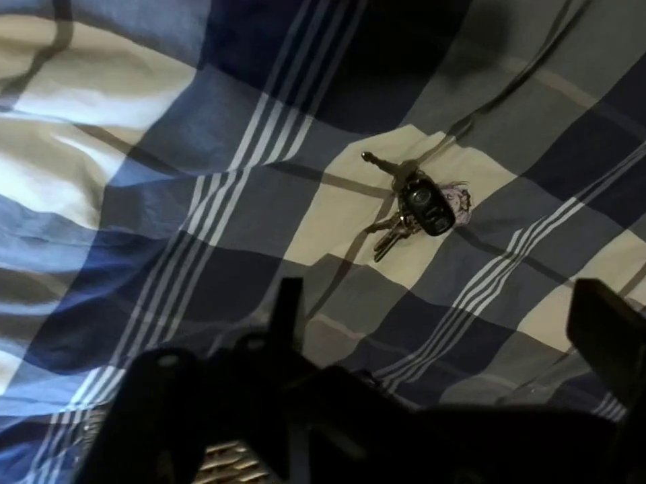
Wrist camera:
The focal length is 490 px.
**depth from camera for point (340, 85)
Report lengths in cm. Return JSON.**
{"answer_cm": 32.4}

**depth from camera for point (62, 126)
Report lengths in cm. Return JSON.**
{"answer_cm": 31.0}

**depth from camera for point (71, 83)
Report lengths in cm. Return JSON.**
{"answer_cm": 29.6}

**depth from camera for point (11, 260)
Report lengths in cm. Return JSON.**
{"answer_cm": 35.8}

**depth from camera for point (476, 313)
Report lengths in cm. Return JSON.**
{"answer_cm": 50.8}

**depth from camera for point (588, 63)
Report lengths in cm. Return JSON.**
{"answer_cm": 33.8}

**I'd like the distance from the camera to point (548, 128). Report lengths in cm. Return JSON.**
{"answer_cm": 37.3}

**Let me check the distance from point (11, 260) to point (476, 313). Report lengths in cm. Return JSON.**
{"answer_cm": 41.3}

